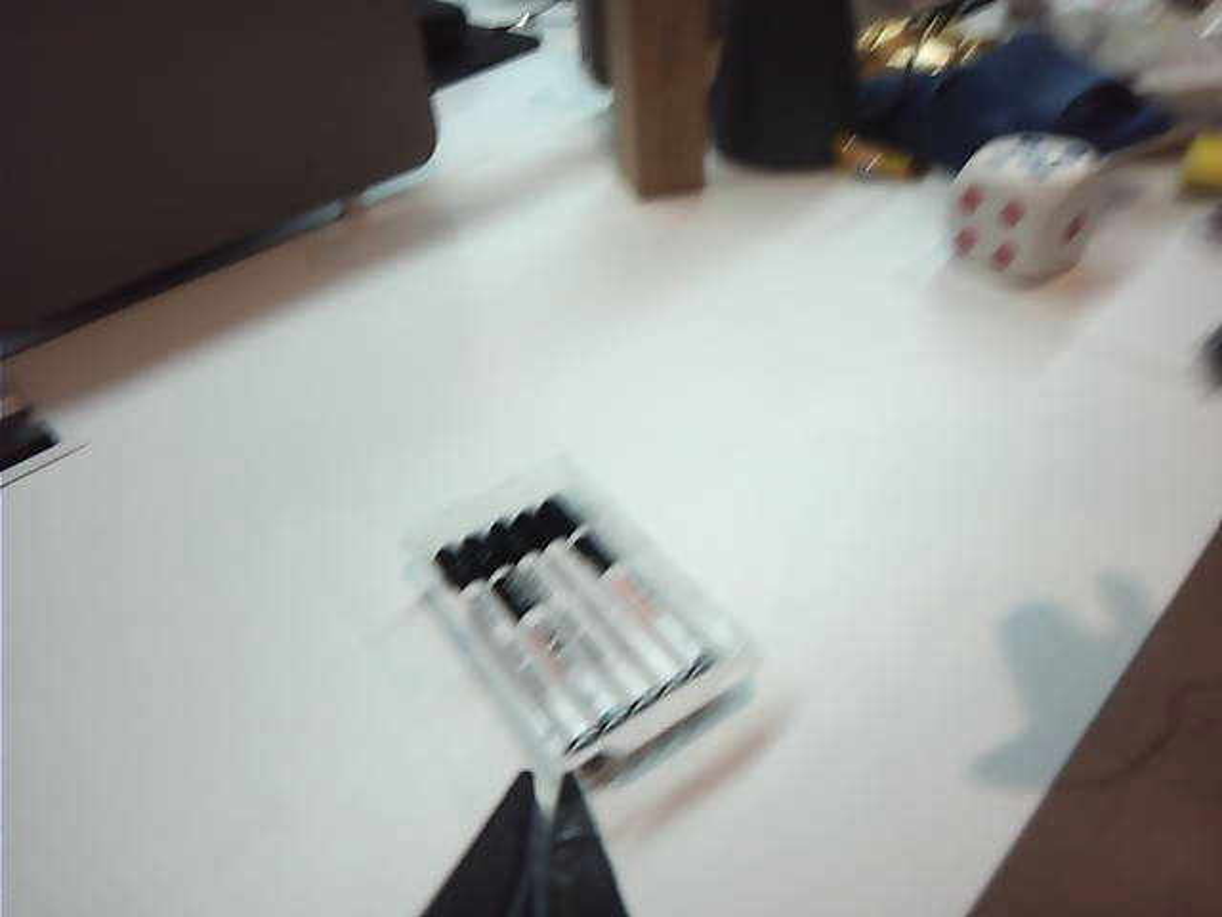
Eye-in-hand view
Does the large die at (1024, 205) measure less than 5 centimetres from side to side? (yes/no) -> no
